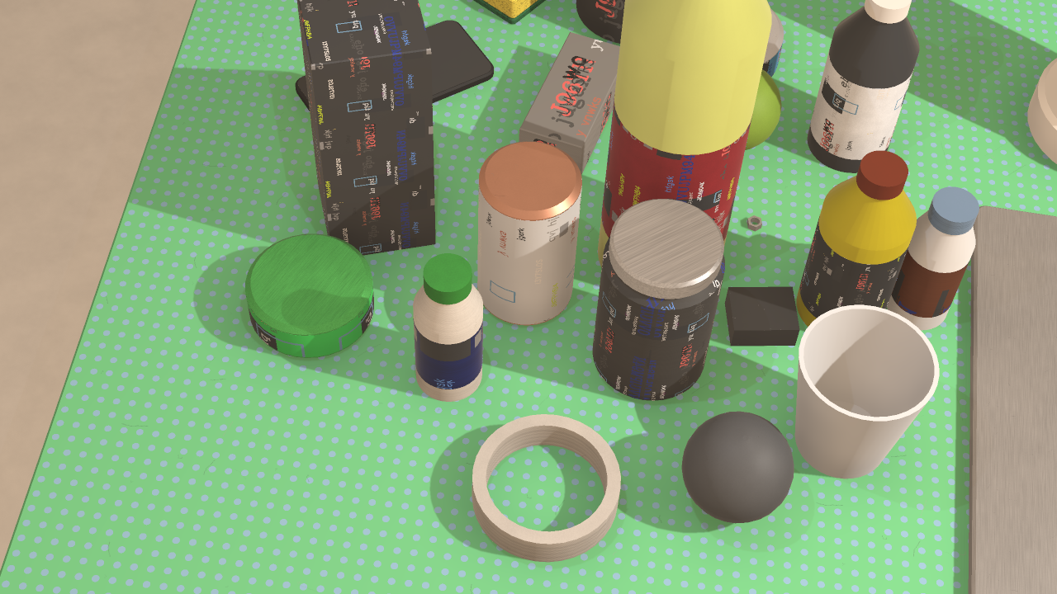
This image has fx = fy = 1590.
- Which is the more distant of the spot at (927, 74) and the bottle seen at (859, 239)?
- Of the two, the spot at (927, 74) and the bottle seen at (859, 239), the farther is the spot at (927, 74).
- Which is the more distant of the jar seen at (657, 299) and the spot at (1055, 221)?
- Of the two, the jar seen at (657, 299) and the spot at (1055, 221), the farther is the spot at (1055, 221).
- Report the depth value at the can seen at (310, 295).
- The can seen at (310, 295) appears at a camera distance of 42 inches.
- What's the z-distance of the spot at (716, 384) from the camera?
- The camera is separated from the spot at (716, 384) by 42 inches.
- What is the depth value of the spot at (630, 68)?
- Seen from the camera, the spot at (630, 68) lies at a depth of 38 inches.
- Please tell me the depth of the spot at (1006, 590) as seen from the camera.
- The spot at (1006, 590) sits 38 inches from the camera.
